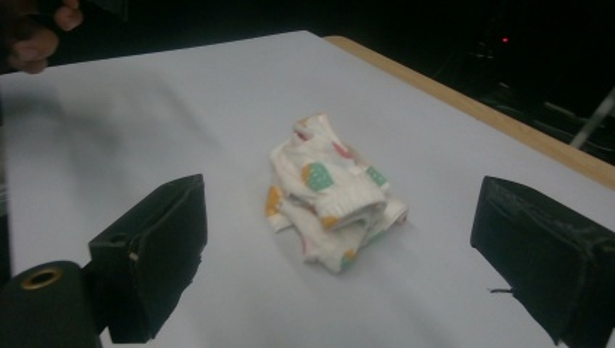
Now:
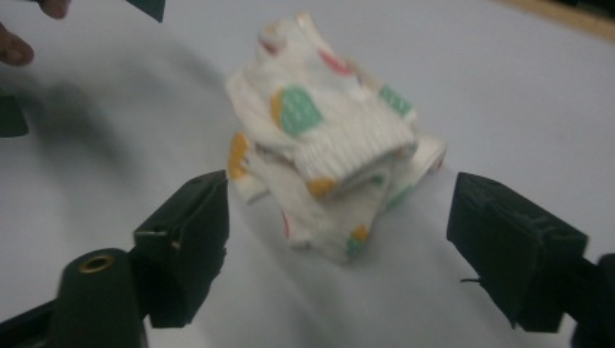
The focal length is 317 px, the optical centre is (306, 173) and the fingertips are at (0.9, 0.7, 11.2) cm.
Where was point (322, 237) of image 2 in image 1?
[326, 254]
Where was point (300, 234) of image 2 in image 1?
[313, 251]
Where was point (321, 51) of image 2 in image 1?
[333, 141]
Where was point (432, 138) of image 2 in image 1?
[400, 201]
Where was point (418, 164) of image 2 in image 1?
[389, 216]
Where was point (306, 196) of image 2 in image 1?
[318, 228]
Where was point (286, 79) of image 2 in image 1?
[312, 156]
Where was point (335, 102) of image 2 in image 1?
[340, 173]
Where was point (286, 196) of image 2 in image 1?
[305, 228]
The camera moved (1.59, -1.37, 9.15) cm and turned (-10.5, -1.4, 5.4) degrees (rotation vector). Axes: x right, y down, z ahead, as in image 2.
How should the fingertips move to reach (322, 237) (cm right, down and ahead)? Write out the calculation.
Same point in image 1: (326, 254)
Lens distortion: small
Without the rotation = (326, 254) rotated by (10.5, 1.4, -5.4) degrees = (338, 192)
Shift in y = 192 - 237 = -45 px
Pixels from centre = 192 - 173 = 19 px
Depth = (focal length * move down - pixels from centre * move ahead) / shift = (317 * (-1.37) - 19 * 9.15) / (-45) = (-434.29 - 173.85) / (-45) = -608.14 / (-45) = 13.5 cm
Right of the camera = (x - centre x) * depth / focal length = (322 - 306) * 13.5 / 317 = 0.7 cm
Down from the camera = (y - centre y) * depth / focal length = (237 - 173) * 13.5 / 317 = 2.7 cm
Offset = (right, down, depth) - fingertips = (0.7, 2.7, 13.5) - (0.9, 0.7, 11.2) = (-0.2, 2.0, 2.3) cm
Would the fingertips close on that exact spot? no
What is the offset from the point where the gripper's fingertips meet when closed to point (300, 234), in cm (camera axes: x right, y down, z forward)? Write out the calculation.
Same point in image 1: (313, 251)
Lens distortion: small
Without the rotation = (313, 251) rotated by (10.5, 1.4, -5.4) degrees = (325, 190)
Shift in y = 190 - 234 = -44 px
Pixels from centre = 190 - 173 = 17 px
Depth = (focal length * move down - pixels from centre * move ahead) / shift = (317 * (-1.37) - 17 * 9.15) / (-44) = (-434.29 - 155.55) / (-44) = -589.84 / (-44) = 13.4 cm
Right of the camera = (x - centre x) * depth / focal length = (300 - 306) * 13.4 / 317 = -0.3 cm
Down from the camera = (y - centre y) * depth / focal length = (234 - 173) * 13.4 / 317 = 2.6 cm
Offset = (right, down, depth) - fingertips = (-0.3, 2.6, 13.4) - (0.9, 0.7, 11.2) = (-1.2, 1.9, 2.2) cm
Would the fingertips close on that exact spot? no
